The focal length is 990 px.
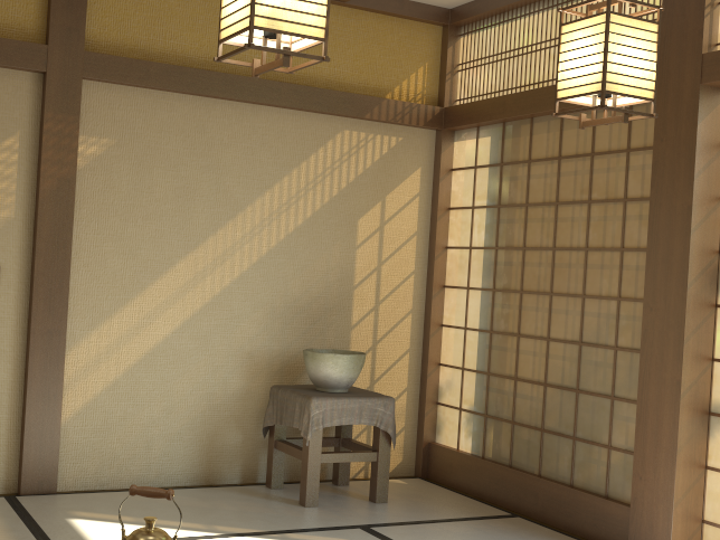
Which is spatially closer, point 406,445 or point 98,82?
point 98,82

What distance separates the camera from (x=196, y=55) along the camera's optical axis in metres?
5.60

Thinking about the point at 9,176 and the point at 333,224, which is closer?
the point at 9,176

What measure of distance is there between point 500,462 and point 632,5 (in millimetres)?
3328

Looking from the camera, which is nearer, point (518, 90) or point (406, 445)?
point (518, 90)

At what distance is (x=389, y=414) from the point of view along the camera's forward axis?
5514 millimetres

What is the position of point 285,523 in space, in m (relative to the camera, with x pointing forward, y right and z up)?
(4.92, -0.37, -1.26)

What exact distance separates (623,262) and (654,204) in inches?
15.8

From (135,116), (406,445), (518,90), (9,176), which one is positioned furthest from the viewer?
(406,445)

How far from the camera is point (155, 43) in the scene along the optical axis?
548 cm

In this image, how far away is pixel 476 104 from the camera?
6065 millimetres

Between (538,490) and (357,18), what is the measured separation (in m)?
2.99

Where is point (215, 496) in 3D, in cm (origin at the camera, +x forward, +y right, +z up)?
(538, -79, -124)

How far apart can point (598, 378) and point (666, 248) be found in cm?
83

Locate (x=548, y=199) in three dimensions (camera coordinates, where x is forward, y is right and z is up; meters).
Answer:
(5.58, 1.05, 0.39)

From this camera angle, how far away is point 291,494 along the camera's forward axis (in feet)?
18.3

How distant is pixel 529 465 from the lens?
5590mm

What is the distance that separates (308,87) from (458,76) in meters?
1.09

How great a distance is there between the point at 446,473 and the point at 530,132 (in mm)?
2142

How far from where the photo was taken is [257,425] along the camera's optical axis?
585 cm

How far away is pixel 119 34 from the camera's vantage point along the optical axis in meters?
5.38

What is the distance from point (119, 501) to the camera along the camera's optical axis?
5117 mm

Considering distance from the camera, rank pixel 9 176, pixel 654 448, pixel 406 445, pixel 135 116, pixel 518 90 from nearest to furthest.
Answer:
pixel 654 448 → pixel 9 176 → pixel 135 116 → pixel 518 90 → pixel 406 445
